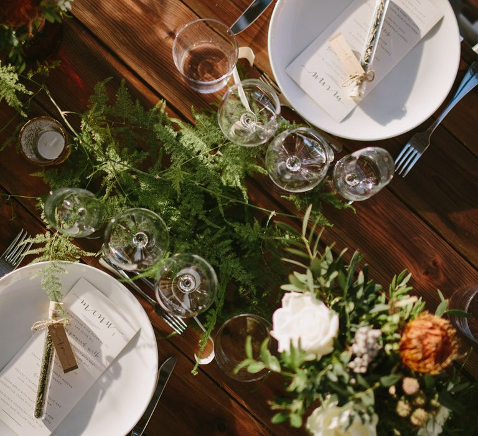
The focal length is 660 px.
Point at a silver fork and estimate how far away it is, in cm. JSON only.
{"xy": [154, 303], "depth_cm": 94.4}
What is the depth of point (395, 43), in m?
0.900
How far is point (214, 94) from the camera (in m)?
0.940
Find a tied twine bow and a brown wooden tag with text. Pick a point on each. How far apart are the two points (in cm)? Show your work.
Tied twine bow: at (48, 323), depth: about 89.7 cm
Brown wooden tag with text: at (63, 347), depth: about 89.9 cm
Offset in the image plane: about 3.8 cm
Depth offset = 89.9 - 89.7 = 0.2 cm
Distance = sqrt(offset in the image plane^2 + depth offset^2) = sqrt(3.8^2 + 0.2^2) = 3.8 cm
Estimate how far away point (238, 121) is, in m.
0.905
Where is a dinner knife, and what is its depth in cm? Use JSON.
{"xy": [155, 395], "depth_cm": 95.1}
